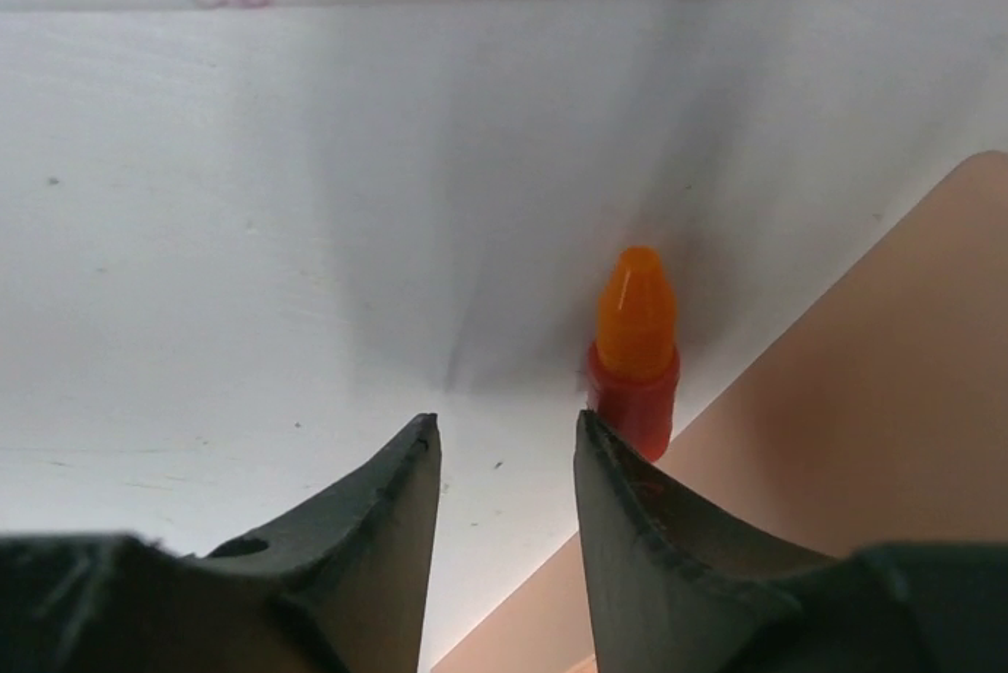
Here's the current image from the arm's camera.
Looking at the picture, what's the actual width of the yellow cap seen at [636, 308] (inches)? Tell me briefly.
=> The yellow cap seen at [636, 308] is roughly 0.6 inches across.
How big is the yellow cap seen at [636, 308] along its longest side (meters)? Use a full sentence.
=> Tip to tip, the yellow cap seen at [636, 308] measures about 0.030 meters.
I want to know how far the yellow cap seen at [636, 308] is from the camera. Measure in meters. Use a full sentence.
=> The yellow cap seen at [636, 308] sits 0.131 meters from the camera.
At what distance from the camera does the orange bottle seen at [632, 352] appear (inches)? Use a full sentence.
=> The orange bottle seen at [632, 352] sits 5.4 inches from the camera.
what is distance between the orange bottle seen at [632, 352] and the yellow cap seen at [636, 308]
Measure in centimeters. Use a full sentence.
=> Measured in 3D, the distance from the orange bottle seen at [632, 352] to the yellow cap seen at [636, 308] is 1.1 centimeters.
